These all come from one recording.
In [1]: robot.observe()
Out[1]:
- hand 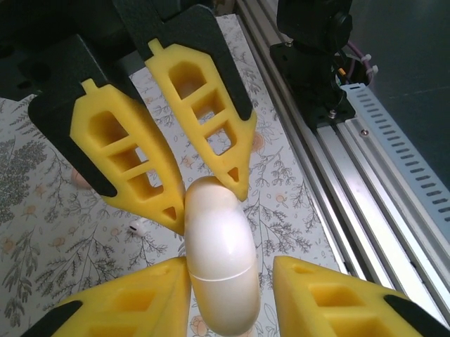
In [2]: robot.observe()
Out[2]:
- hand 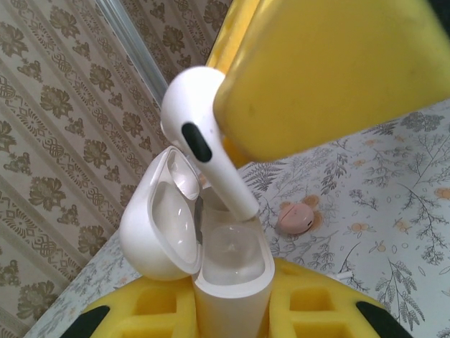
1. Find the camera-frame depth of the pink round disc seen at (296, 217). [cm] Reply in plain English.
Close to 37.8 centimeters.
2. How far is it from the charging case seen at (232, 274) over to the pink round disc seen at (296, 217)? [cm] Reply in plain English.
Somewhere around 32.7 centimeters.
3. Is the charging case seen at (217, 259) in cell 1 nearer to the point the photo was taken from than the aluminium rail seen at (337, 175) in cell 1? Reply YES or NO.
YES
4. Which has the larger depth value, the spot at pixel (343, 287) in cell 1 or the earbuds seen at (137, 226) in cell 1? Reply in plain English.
The earbuds seen at (137, 226) in cell 1, by depth.
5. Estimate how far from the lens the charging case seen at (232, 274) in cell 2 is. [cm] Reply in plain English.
It's 6.7 centimeters away.
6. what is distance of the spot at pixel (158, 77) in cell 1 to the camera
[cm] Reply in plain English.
Depth: 8.6 centimeters.
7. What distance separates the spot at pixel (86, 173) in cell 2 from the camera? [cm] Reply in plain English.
62.3 centimeters from the camera.
